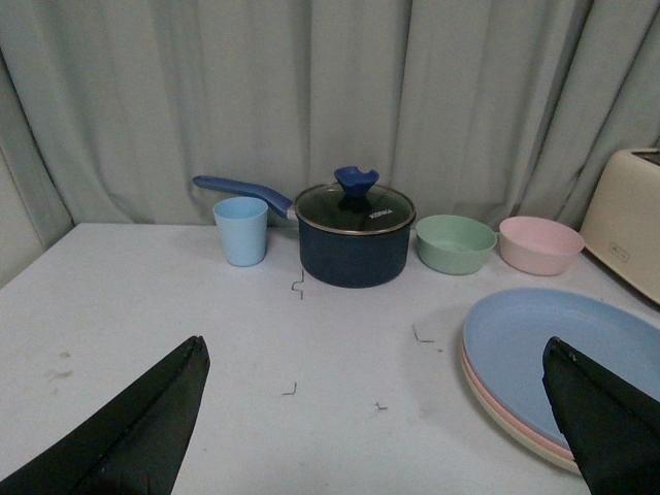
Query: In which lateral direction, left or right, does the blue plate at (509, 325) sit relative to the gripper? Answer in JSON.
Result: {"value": "right"}
